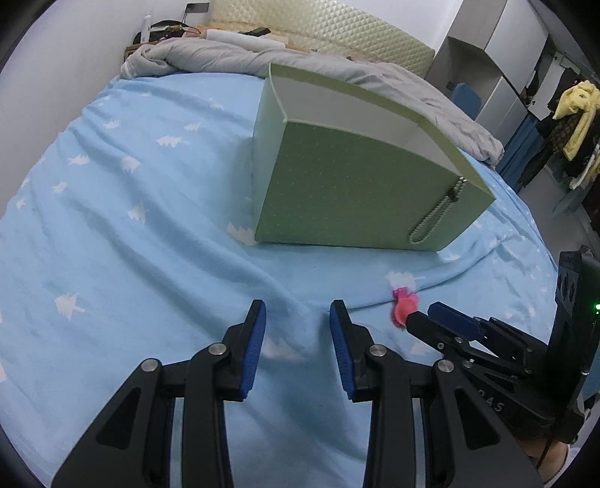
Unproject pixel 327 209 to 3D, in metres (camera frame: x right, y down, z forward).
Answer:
(0.022, -0.028, 0.166)

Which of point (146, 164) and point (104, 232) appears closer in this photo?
point (104, 232)

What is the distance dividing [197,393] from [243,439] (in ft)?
0.263

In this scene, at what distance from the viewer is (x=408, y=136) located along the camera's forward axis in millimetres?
297

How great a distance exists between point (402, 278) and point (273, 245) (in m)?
0.125

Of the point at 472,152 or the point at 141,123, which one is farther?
the point at 472,152

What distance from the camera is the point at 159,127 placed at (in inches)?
9.89

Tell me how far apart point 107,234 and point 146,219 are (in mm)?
39

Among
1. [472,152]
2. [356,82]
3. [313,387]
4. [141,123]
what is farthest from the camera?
[472,152]

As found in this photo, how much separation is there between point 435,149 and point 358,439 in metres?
0.339

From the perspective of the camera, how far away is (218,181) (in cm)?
21.8

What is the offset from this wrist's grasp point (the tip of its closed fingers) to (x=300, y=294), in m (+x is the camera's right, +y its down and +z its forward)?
(0.003, 0.000, 0.039)

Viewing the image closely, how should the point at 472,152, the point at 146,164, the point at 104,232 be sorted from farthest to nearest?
the point at 472,152 → the point at 146,164 → the point at 104,232

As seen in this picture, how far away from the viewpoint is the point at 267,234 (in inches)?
7.04

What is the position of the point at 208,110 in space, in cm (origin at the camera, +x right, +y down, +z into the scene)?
(-13.8, -21.2, 29.5)

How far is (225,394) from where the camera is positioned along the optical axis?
63 millimetres

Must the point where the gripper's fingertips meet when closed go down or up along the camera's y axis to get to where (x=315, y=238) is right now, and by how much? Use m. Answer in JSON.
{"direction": "up", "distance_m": 0.042}

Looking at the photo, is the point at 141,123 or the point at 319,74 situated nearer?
the point at 319,74

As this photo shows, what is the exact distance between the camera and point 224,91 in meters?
0.363

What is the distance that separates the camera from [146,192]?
0.184 metres

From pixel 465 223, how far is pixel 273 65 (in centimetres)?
27.9

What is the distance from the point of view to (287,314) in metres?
0.139

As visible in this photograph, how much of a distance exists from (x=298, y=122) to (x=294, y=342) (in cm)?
12.5

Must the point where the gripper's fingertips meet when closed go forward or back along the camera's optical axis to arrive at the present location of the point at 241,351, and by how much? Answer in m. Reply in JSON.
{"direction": "back", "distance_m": 0.053}

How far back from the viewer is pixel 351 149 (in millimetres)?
127

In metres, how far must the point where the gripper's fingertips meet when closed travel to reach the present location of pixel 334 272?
0.070

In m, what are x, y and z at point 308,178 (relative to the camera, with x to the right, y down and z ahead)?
(0.007, -0.043, 0.140)
